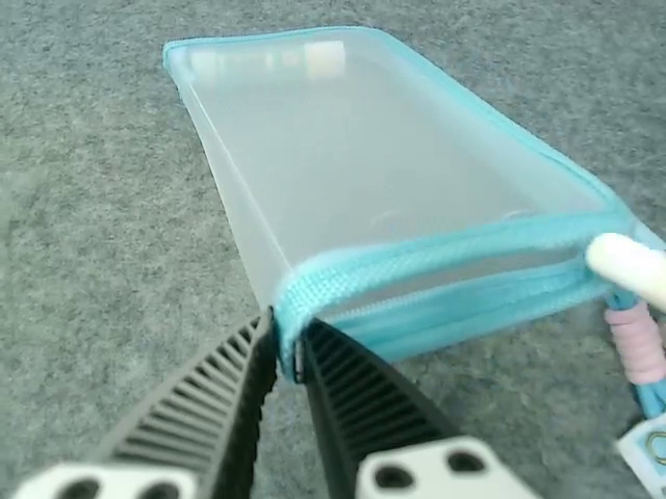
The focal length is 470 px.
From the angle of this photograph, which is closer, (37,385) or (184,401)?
(184,401)

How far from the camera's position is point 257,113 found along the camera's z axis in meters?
0.23

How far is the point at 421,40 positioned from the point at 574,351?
175 mm

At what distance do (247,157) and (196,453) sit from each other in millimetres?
154

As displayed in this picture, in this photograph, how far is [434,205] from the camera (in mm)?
203

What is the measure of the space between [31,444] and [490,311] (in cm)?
16.9

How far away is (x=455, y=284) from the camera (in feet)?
0.49

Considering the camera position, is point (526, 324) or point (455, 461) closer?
point (455, 461)

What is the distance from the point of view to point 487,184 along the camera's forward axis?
0.21 m

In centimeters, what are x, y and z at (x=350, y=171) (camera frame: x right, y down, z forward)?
(0.8, -3.7, 21.1)

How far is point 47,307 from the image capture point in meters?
0.19

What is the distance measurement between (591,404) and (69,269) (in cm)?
21.2

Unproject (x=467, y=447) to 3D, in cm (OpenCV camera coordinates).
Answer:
(2.2, 3.2, 7.7)

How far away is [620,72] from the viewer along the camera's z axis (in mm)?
241

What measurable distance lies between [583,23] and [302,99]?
0.16 meters

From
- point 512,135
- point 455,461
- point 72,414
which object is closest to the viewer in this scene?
point 455,461

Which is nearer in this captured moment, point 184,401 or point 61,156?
point 184,401

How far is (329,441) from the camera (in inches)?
3.52

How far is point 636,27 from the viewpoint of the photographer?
0.25 m

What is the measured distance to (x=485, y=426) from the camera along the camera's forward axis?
0.560ft

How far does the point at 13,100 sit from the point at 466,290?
0.24 metres

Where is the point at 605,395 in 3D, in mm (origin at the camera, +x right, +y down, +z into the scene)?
(101, 53, 175)

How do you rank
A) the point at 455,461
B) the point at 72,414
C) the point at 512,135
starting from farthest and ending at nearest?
the point at 512,135 → the point at 72,414 → the point at 455,461
